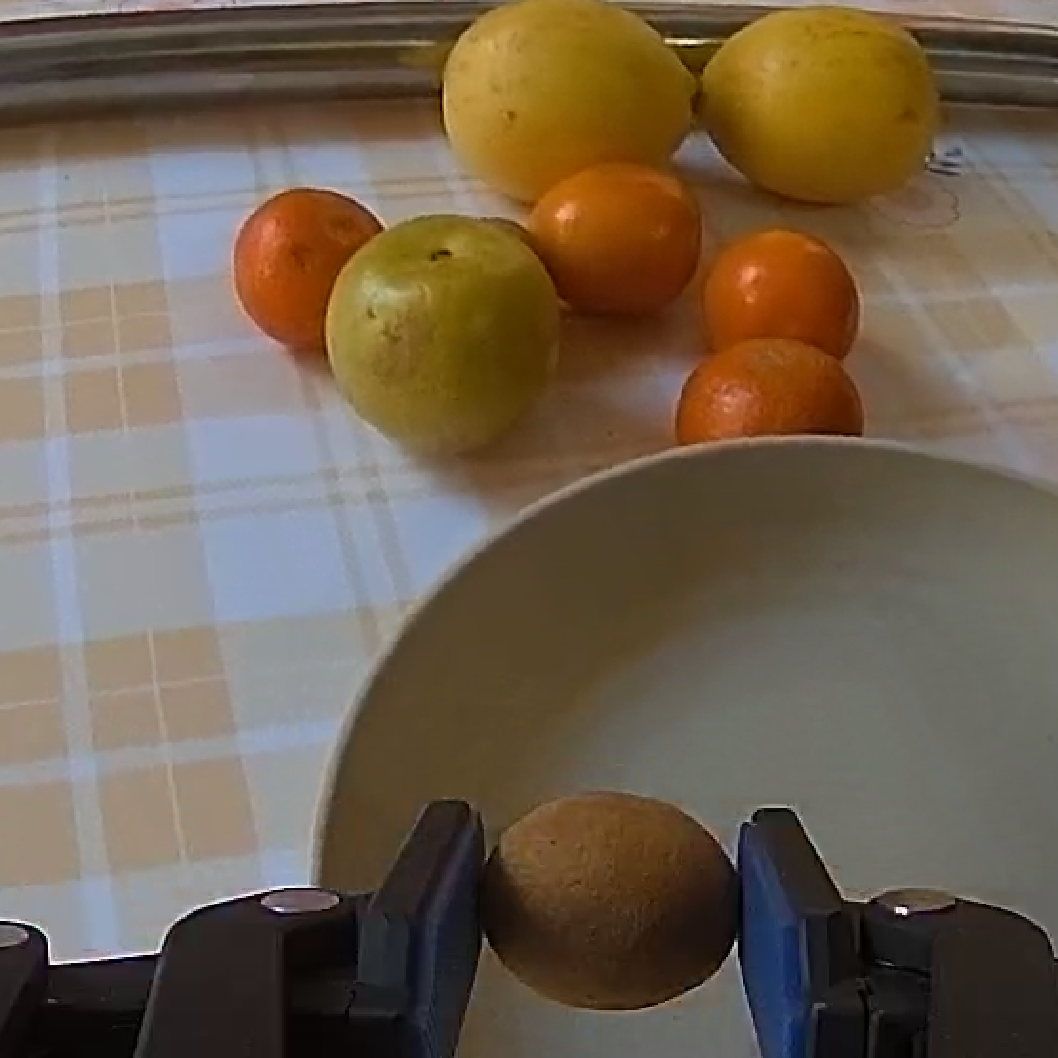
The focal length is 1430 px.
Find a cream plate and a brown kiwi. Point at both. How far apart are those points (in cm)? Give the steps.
Cream plate: pixel (893, 662), depth ≈ 26.3 cm
Brown kiwi: pixel (610, 900), depth ≈ 13.4 cm
Difference in the image plane ≈ 5.4 cm
Depth difference = 26.3 − 13.4 = 12.9 cm
Straight-line distance = √(difference in the image plane² + depth difference²) = √(5.4² + 12.9²) = 14.0 cm
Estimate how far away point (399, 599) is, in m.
0.26
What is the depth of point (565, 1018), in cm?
20.4
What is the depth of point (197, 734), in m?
0.23
